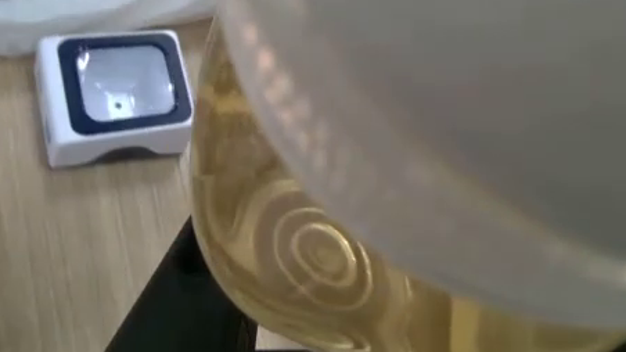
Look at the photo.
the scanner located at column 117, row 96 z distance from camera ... 0.368 metres
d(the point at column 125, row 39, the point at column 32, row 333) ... 0.236 metres
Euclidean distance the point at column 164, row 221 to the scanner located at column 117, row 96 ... 0.117 metres
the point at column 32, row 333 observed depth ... 0.350 metres
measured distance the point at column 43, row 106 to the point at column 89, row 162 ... 0.057 metres
